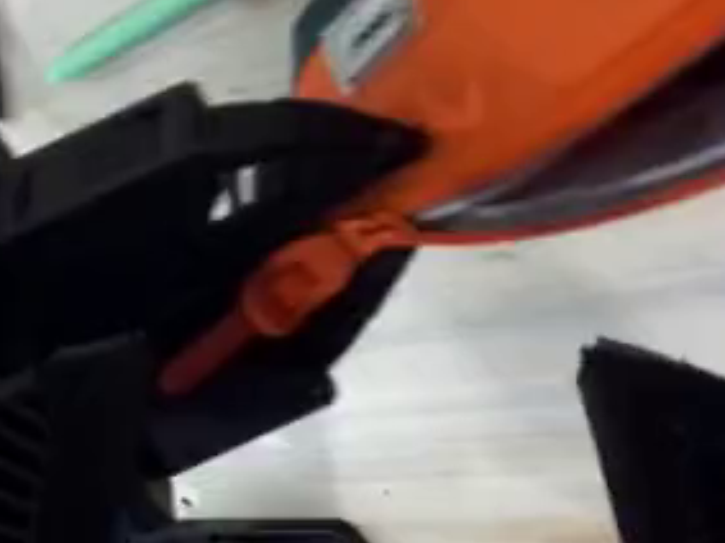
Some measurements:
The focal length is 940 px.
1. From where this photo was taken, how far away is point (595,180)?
20.3 centimetres
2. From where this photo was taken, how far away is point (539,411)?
41.0 centimetres
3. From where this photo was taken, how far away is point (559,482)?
44.1 centimetres
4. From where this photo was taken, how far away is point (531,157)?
20.5 centimetres
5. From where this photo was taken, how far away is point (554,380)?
39.3 centimetres
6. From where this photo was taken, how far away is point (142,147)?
21.1 centimetres
